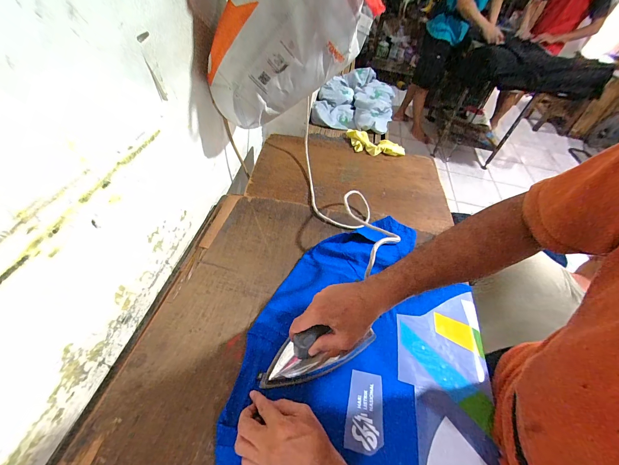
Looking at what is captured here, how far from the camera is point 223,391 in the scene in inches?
17.05

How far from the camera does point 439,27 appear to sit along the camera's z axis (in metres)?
2.062

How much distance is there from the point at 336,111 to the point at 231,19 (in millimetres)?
642

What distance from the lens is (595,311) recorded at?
30.4 centimetres

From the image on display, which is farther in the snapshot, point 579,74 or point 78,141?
point 579,74

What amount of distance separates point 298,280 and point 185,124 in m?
0.379

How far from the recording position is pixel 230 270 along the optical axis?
1.889ft

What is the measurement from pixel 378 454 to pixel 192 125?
2.155ft

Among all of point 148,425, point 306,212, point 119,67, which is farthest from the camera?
point 306,212

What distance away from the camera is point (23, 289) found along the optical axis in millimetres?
291

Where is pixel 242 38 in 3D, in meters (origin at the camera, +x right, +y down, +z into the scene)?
(-0.114, -0.328, 0.461)

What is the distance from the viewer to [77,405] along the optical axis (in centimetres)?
40.5

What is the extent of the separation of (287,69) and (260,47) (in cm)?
5.6

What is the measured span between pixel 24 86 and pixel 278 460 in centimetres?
48.5

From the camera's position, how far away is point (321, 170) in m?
0.830

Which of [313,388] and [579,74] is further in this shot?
[579,74]

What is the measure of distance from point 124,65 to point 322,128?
2.308ft

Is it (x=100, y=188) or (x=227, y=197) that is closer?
(x=100, y=188)

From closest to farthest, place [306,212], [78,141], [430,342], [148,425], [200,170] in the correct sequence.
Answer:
[78,141], [148,425], [430,342], [200,170], [306,212]

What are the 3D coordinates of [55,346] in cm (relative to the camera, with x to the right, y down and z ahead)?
(-32.9, 14.7, 35.2)

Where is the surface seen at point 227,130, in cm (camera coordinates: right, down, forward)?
(-20.6, -25.5, 68.1)

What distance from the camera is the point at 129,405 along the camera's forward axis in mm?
407

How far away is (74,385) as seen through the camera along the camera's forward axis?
39.3cm
